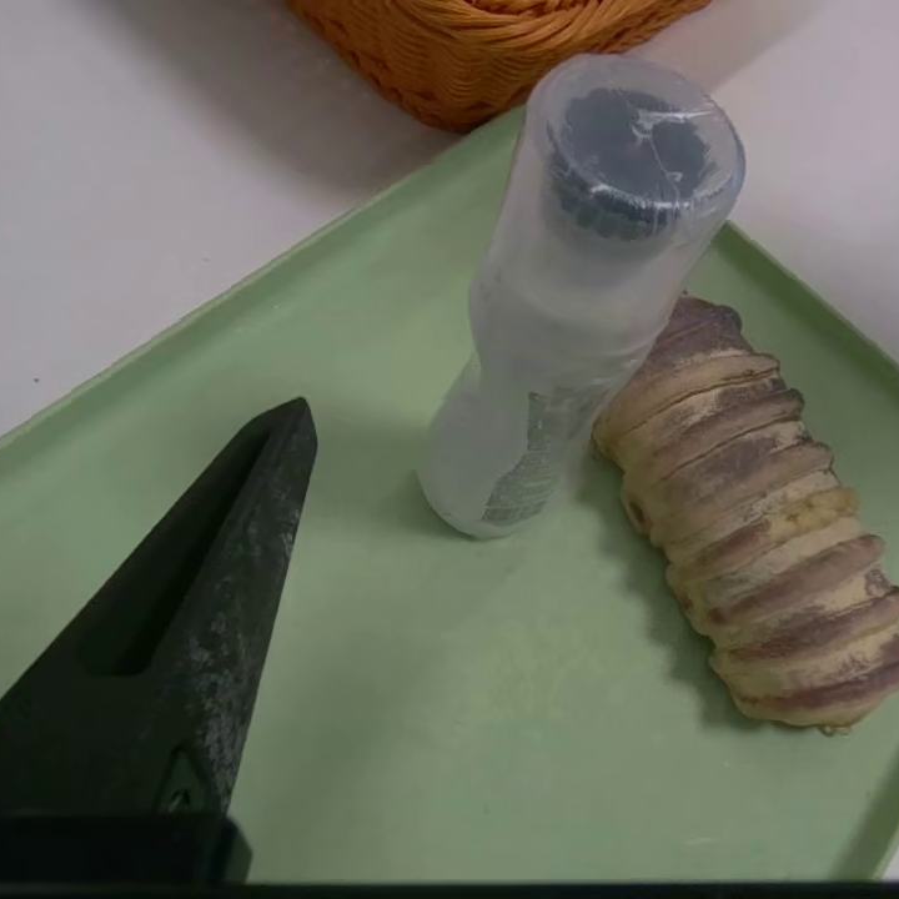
the bottle @ (562,326) range from camera: 15.2 centimetres
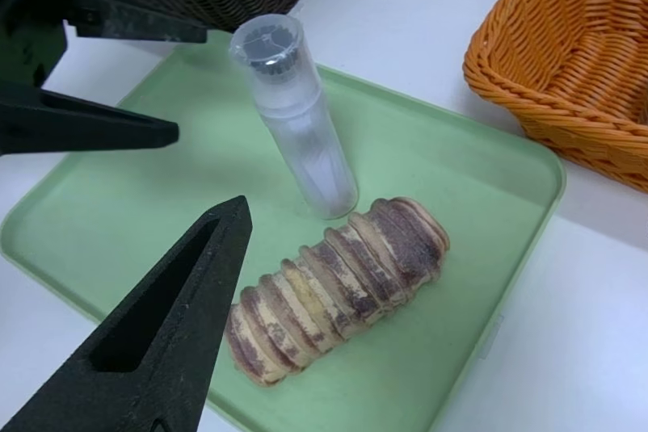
the bottle @ (293,115) range from camera: 28.9 centimetres
